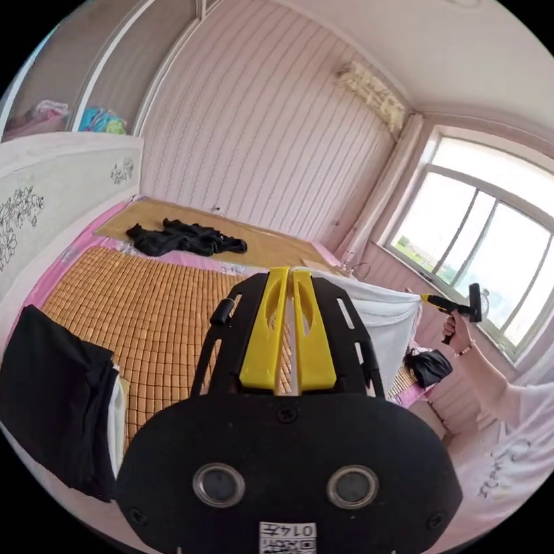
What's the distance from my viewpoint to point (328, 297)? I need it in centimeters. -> approx. 9.5 cm
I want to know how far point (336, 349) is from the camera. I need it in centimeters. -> approx. 7.1 cm
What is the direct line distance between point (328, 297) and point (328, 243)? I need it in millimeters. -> approx. 2502 mm
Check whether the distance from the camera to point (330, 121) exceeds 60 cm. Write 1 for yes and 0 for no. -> 1
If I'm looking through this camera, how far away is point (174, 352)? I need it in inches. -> approx. 20.4 in
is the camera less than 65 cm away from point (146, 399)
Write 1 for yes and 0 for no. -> 1
